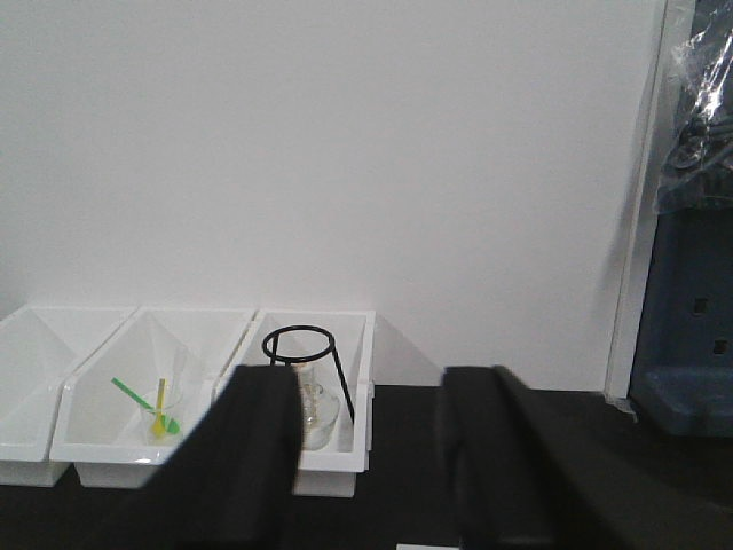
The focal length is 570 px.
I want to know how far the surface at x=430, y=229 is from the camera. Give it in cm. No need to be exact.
That's 71 cm.
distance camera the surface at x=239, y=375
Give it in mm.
It's about 109 mm away.
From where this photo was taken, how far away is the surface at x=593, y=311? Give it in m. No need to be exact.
0.73 m from the camera.
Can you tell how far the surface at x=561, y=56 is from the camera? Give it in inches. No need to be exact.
Roughly 25 in from the viewpoint.
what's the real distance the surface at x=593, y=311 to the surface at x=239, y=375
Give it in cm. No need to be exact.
Best guess: 71 cm.
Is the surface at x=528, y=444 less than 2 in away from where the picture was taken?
No.
